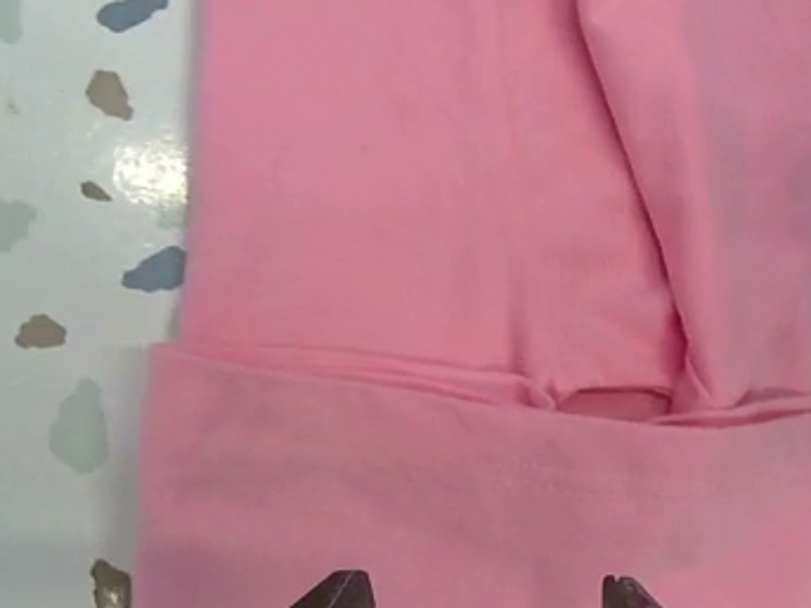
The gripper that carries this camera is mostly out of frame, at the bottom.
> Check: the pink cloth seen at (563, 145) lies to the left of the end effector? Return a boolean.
False
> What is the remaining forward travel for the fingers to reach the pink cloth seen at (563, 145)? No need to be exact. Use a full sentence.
Looking down the gripper's axis, the fingertips are behind the pink cloth seen at (563, 145) by 0.15m.
